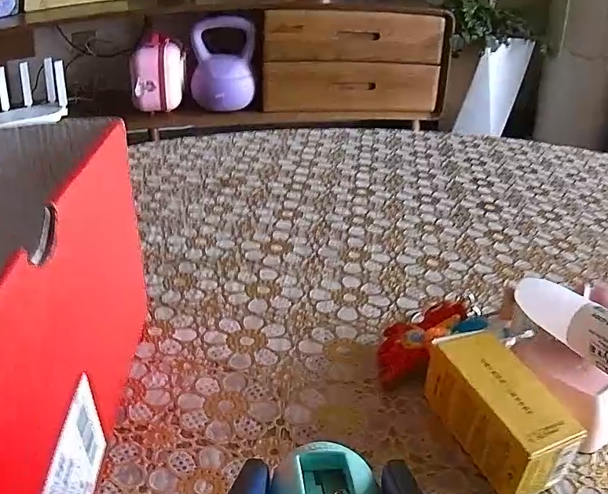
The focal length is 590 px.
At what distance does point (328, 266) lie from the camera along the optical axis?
355mm

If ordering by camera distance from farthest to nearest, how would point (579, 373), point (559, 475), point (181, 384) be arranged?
point (181, 384) → point (579, 373) → point (559, 475)

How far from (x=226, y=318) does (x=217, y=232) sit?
0.095m

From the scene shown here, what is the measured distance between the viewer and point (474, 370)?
23.0 centimetres

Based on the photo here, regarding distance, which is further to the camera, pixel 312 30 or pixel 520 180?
pixel 312 30

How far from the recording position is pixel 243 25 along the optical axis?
1523 millimetres

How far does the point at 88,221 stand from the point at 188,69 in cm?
149.6

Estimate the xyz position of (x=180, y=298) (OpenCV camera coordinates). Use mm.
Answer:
(-69, 28, 324)

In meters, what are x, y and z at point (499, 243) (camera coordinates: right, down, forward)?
(0.133, -0.004, 0.387)

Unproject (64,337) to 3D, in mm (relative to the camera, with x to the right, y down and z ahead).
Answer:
(-81, 28, 186)

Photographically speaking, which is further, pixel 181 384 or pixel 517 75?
pixel 517 75

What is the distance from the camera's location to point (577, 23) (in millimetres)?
1585

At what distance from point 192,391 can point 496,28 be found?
1.602 metres

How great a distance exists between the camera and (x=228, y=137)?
0.540 m

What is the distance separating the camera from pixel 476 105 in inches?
67.39

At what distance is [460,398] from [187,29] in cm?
156.2

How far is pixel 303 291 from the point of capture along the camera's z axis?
332 mm

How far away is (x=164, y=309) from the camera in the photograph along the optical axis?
0.314 metres

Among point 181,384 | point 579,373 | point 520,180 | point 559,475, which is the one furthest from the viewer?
point 520,180

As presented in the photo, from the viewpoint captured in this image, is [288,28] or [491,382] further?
[288,28]

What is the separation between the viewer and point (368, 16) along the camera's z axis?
1.522 m

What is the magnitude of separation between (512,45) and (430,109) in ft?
1.077

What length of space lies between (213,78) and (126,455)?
57.10 inches
